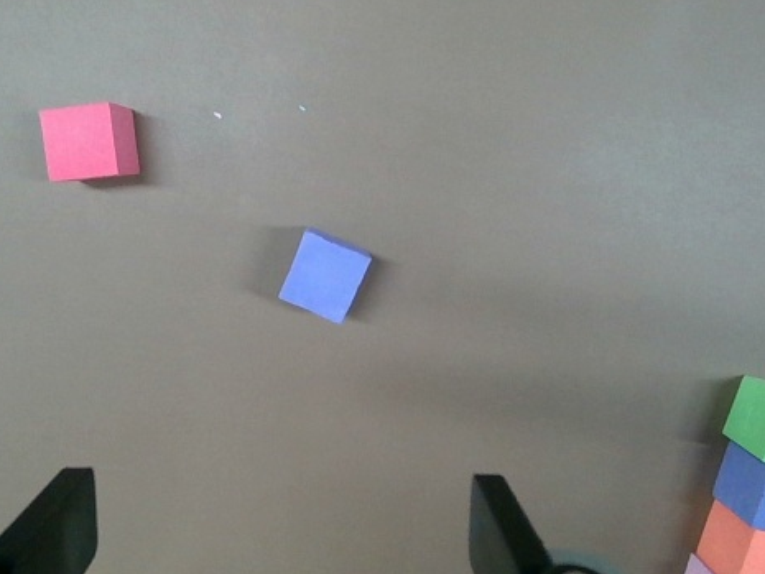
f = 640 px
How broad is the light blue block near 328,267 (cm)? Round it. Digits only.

6

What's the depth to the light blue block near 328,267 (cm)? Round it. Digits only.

53

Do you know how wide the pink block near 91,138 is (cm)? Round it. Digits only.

7

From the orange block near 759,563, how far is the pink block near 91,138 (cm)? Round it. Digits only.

67

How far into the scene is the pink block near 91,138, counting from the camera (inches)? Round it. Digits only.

21

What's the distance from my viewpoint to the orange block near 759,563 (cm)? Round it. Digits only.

55

